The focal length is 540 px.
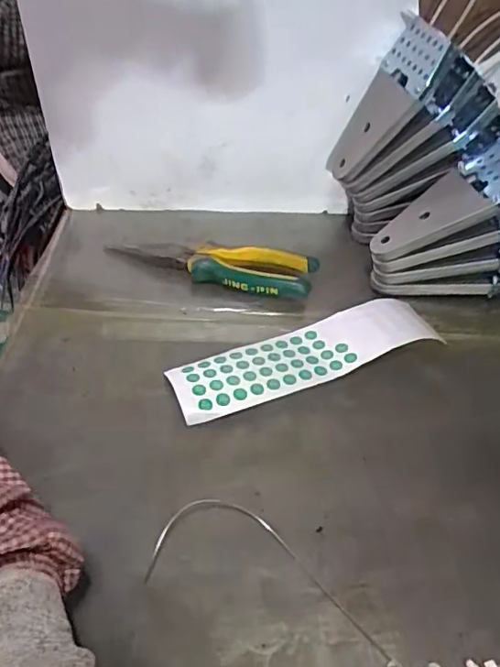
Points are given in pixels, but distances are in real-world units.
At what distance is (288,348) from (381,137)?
0.195 meters

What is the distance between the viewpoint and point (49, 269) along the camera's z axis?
505 mm

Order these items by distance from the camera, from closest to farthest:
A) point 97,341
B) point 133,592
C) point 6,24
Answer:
point 133,592
point 97,341
point 6,24

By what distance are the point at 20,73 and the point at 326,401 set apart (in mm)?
851

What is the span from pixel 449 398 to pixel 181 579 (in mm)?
230

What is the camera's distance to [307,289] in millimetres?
456

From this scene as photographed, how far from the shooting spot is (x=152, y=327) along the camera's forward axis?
433 millimetres

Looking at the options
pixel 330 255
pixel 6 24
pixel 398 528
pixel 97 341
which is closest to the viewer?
pixel 398 528

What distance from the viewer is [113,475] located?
1.118ft

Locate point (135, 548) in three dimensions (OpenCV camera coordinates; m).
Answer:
(-0.066, 0.123, 0.306)

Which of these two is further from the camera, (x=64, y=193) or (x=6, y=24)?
(x=6, y=24)

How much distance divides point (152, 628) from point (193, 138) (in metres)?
0.429

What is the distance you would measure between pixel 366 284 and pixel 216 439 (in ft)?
0.707

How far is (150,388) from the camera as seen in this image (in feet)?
1.292

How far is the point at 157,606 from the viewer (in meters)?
0.284

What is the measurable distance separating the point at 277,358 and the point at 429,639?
204 mm

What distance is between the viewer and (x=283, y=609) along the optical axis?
0.288m

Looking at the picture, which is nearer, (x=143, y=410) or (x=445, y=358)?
(x=143, y=410)

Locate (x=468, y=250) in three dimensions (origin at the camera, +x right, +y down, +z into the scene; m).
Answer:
(0.179, -0.068, 0.438)

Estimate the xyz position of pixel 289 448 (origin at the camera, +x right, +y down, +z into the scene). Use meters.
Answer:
(0.027, 0.077, 0.360)

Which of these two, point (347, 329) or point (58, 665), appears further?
point (347, 329)

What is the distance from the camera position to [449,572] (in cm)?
30.7

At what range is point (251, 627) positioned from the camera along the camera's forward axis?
28.0 centimetres
